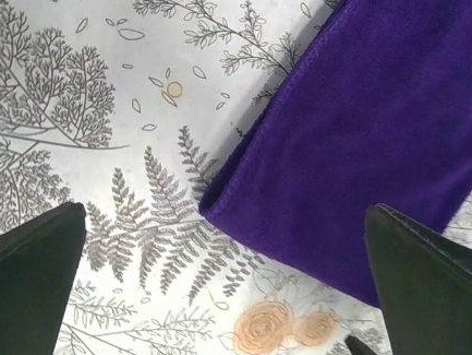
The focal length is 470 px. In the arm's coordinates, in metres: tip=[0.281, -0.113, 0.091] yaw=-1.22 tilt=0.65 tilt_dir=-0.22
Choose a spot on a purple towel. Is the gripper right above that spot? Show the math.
Purple towel: at (411, 87)
Where the gripper would land: (158, 137)
Offset right in the image: about 0.143 m
Offset up in the image: about 0.016 m
Image right, in the arm's axes = (cos(yaw), sin(yaw)) = (cos(-1.22), sin(-1.22)) = (0.344, -0.939)
Image up, in the arm's axes = (-sin(yaw), cos(yaw)) = (0.939, 0.344)
Move = offset right * image right + offset up * image up = 0.143 * (0.344, -0.939) + 0.016 * (0.939, 0.344) = (0.064, -0.129) m
New position = tip + move = (0.281, -0.113) + (0.064, -0.129) = (0.345, -0.242) m
Length of the move = sqrt(0.064^2 + (-0.129)^2) = 0.144 m
Lined up (within 0.02 m)? 0.144 >= 0.02, so no
